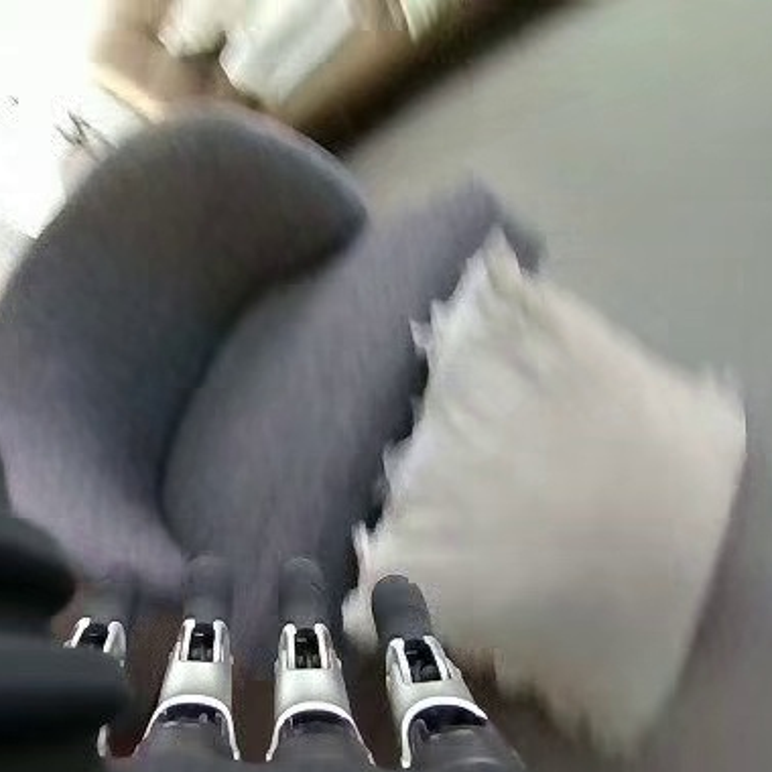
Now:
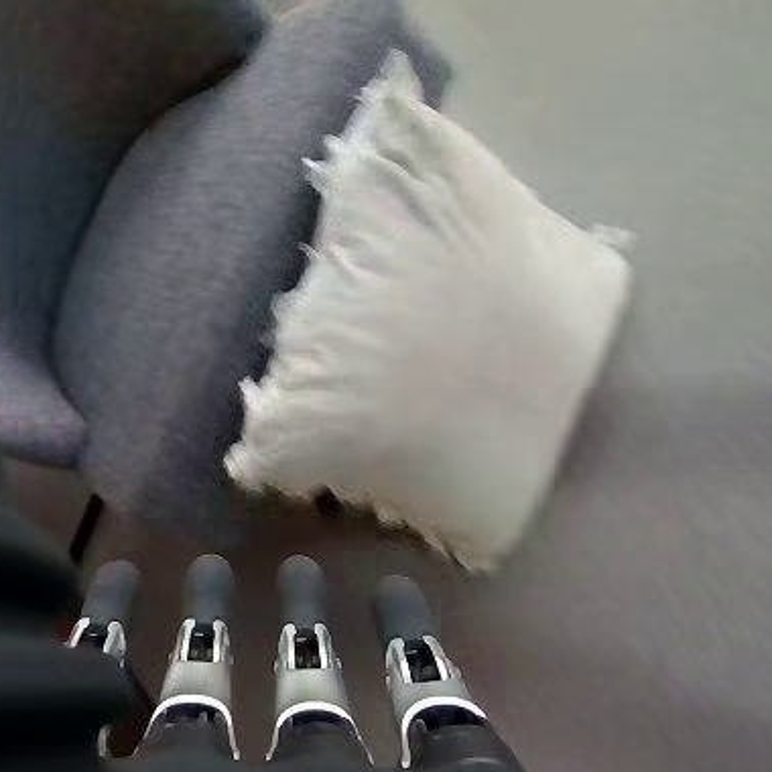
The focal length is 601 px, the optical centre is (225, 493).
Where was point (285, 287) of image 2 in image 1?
[395, 441]
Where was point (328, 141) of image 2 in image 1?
[434, 306]
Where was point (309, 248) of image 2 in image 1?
[419, 404]
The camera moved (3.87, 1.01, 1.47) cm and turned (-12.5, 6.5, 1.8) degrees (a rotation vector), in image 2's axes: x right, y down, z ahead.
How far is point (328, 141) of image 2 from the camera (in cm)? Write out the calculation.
In image 1: (434, 306)
Lens distortion: small
With the camera's turn undone = (434, 306) rotated by (12.5, -6.5, -1.8) degrees = (368, 152)
Shift in x = 368 − 328 = 40 px
Pixels from centre = 368 − 225 = 143 px
Depth = (focal length × move right − pixels from centre × move ahead) / shift = (601 × 3.87 − 143 × 1.47) / 40 = (2325.87 − 210.21) / 40 = 2115.66 / 40 = 52.9 cm
